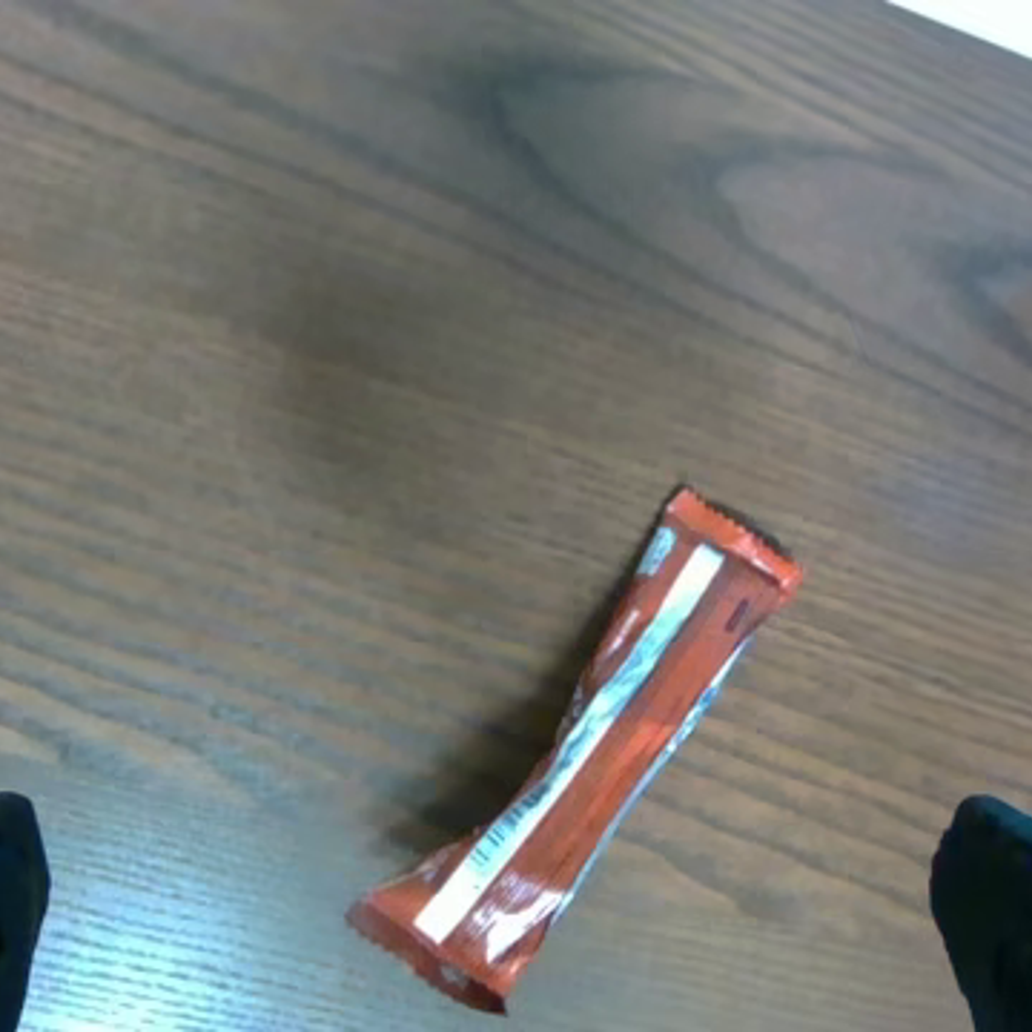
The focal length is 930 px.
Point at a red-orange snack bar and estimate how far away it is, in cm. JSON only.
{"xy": [460, 915], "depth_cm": 25.6}
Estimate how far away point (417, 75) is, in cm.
32.6
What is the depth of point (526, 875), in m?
0.264
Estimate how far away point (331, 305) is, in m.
0.309
